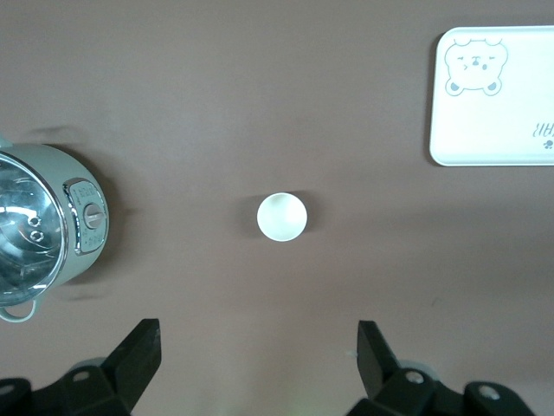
the nearby cup observed depth:
51.8 cm
grip width for the nearby cup:
7.7 cm
